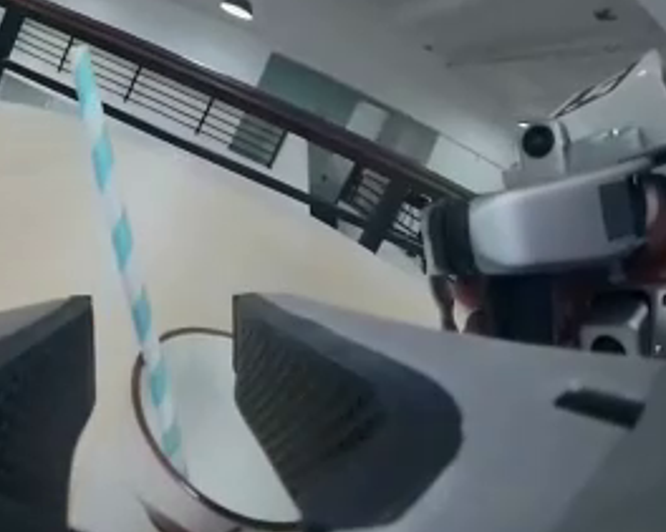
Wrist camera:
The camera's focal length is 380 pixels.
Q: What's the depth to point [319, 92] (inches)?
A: 255.2 inches
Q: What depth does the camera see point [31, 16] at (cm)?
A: 68.6 centimeters
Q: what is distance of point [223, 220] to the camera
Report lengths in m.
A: 0.590 meters
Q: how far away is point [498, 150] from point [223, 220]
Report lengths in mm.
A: 8694 millimeters
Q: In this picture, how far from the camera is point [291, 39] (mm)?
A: 5792 millimeters
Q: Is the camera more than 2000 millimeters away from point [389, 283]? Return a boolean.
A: false
